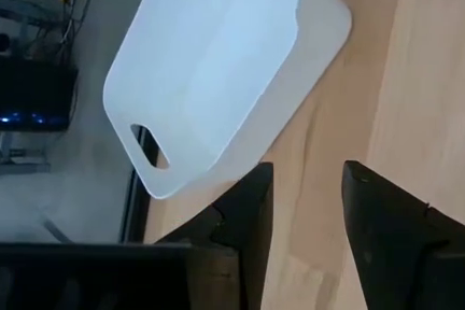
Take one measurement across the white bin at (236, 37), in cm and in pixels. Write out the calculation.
Real size ≈ 15.4 cm
Edges: (137, 10), (289, 118)
Size in pixels = √((289 - 137)² + (118 - 10)²) = 186 px
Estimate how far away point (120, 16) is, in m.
2.291
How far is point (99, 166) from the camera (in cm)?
229.8
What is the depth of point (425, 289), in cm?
5.9
